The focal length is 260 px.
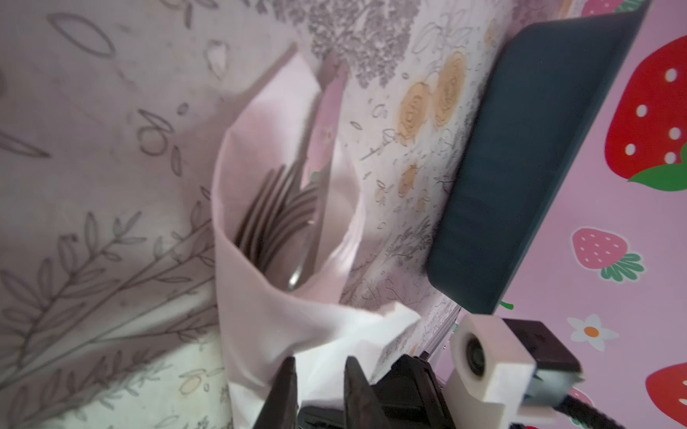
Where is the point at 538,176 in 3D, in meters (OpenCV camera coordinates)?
(0.130, -0.023, 0.189)

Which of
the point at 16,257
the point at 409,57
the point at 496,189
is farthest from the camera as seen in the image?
the point at 496,189

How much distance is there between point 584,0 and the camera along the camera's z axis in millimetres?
376

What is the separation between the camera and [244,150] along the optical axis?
7.2cm

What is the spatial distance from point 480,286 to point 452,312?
398 millimetres

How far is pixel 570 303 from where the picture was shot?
514 millimetres

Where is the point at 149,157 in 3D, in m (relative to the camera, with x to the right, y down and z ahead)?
(-0.045, -0.012, 0.058)

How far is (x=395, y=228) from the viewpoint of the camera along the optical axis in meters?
0.18

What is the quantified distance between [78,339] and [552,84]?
254mm

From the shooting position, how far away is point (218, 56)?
0.06 m

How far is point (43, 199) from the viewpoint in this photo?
4.6 cm

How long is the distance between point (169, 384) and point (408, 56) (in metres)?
0.15

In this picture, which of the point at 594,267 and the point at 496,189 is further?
the point at 594,267

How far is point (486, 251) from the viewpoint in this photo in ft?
0.72

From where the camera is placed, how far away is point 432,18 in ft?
0.41

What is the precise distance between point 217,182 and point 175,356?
2.27 inches

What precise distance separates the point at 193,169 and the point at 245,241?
0.082ft

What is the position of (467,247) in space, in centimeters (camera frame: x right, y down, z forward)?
(10.3, 2.7, 23.1)

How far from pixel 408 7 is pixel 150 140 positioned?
10.7cm

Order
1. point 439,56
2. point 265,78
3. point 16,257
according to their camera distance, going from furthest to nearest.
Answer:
point 439,56 > point 265,78 > point 16,257

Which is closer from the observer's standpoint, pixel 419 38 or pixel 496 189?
pixel 419 38

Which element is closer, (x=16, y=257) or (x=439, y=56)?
(x=16, y=257)

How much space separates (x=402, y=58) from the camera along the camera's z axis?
0.12 m
